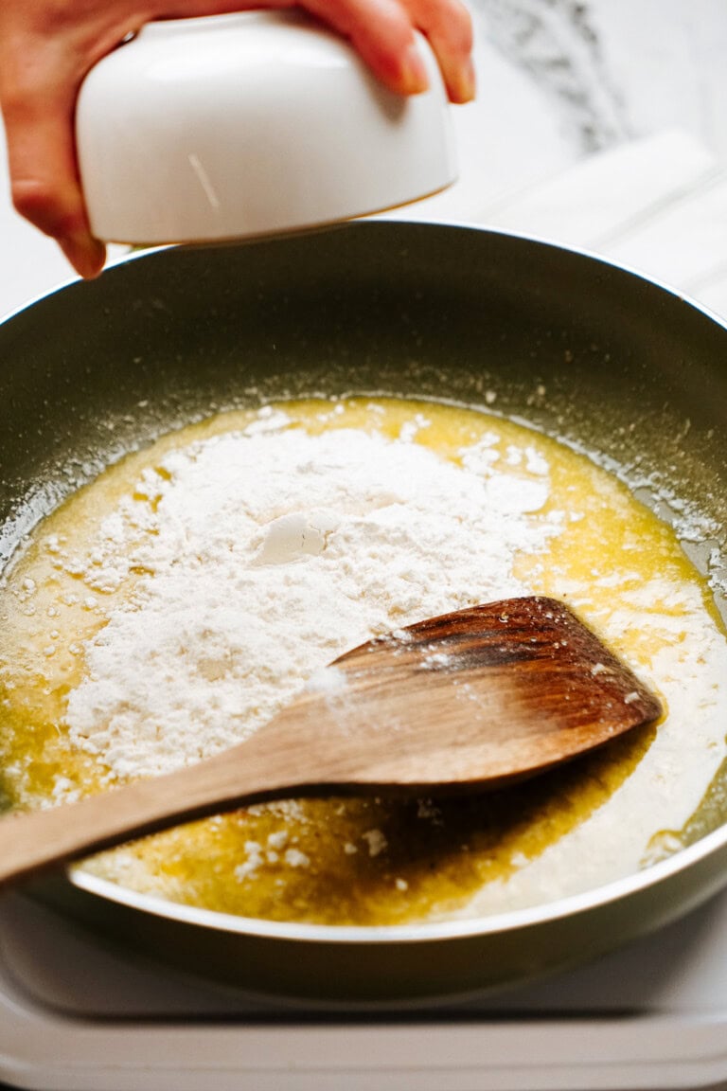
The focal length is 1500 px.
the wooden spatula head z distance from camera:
17.7 inches.
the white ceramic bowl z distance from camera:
16.0 inches.
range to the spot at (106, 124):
16.3 inches.
